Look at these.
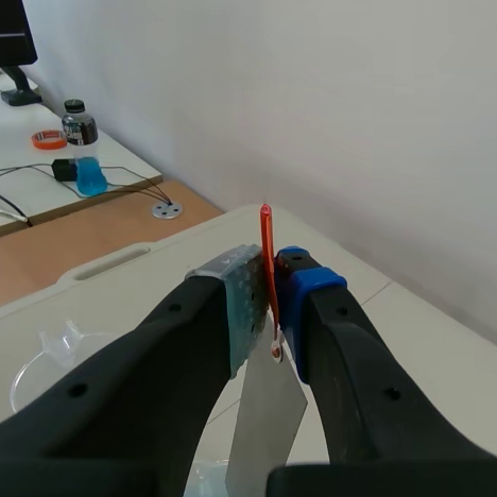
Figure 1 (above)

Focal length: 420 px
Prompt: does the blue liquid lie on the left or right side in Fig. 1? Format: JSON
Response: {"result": "left"}

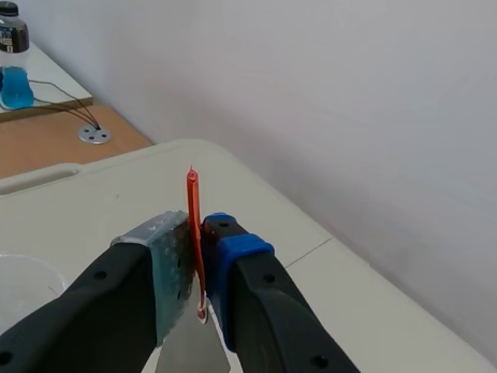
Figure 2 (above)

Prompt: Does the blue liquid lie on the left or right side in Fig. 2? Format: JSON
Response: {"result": "left"}

